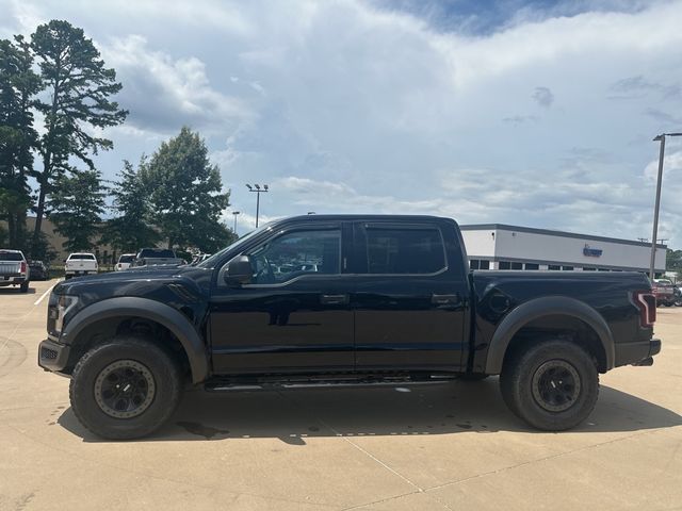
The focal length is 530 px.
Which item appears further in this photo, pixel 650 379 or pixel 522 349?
pixel 650 379

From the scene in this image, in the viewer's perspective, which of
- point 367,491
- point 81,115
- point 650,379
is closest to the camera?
point 367,491

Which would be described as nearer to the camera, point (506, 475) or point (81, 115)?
point (506, 475)

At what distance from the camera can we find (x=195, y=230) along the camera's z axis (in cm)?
4069

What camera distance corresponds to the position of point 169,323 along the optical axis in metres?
4.41

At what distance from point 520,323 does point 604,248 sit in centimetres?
5543

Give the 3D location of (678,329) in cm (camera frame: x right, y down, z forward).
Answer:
(936, 205, 1463)

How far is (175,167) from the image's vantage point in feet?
133

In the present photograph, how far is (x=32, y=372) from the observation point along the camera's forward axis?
6.73 m

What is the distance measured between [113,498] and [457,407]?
3530 millimetres

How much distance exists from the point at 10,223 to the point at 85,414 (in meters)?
40.5

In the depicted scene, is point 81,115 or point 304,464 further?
point 81,115

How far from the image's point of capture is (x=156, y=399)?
4.44m

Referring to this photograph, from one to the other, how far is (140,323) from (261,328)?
1.11 metres

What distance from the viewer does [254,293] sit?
15.0 ft

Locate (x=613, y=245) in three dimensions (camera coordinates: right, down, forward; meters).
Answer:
(28.63, -1.06, 55.47)

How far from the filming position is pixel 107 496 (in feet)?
11.1

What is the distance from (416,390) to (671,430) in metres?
2.61

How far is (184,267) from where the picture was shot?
4816mm

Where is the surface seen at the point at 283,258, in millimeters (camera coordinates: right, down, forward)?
(-521, 24, 4820)

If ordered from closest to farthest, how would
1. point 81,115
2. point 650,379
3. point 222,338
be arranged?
1. point 222,338
2. point 650,379
3. point 81,115

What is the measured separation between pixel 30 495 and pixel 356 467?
2.17 m

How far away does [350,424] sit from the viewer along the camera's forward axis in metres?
4.95
